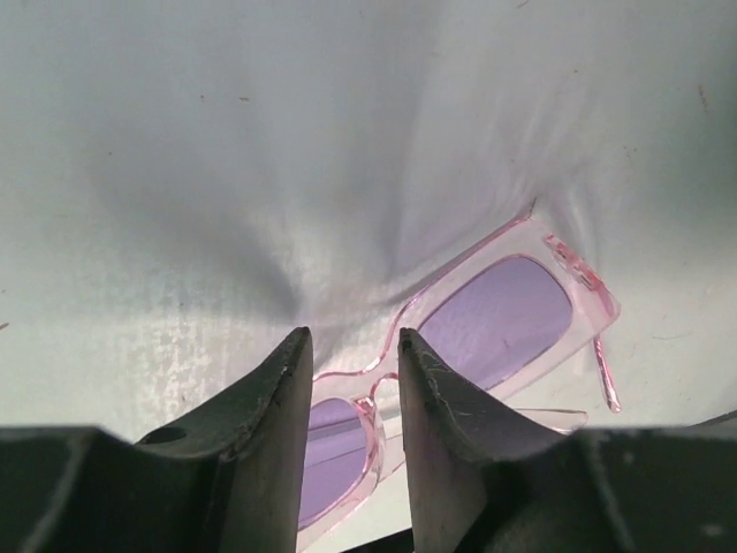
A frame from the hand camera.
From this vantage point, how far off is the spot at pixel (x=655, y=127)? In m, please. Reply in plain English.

Around 0.163 meters.

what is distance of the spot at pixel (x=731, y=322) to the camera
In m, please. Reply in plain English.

Roughly 0.305 meters.

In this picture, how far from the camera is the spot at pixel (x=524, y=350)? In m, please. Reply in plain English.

0.210 meters or so.

